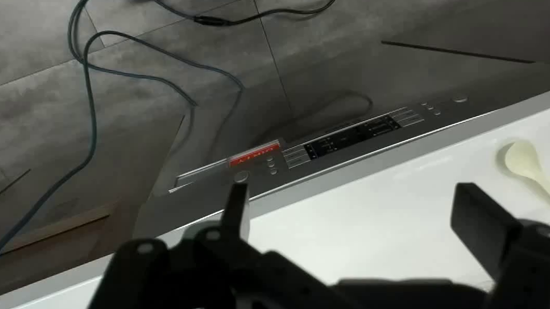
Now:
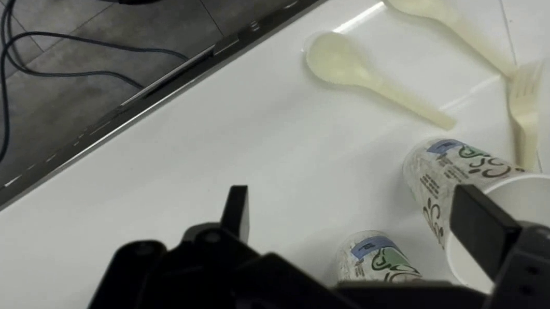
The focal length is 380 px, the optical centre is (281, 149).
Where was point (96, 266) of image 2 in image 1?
hidden
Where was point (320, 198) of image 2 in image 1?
hidden
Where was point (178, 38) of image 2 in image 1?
[236, 63]
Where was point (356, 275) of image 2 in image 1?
out of view
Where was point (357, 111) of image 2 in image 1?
[519, 194]
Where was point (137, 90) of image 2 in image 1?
[184, 101]
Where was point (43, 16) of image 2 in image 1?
[115, 15]
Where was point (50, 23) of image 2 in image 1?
[119, 22]
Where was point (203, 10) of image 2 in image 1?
[265, 43]
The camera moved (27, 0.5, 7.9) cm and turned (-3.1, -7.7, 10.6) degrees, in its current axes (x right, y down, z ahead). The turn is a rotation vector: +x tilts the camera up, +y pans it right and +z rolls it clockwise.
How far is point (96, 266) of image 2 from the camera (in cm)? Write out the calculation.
Same point in image 1: hidden, so can't triangulate
Estimated depth ≈ 35.8 cm
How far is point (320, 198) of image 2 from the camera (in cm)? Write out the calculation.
Same point in image 1: hidden, so can't triangulate
Estimated depth ≈ 34.9 cm
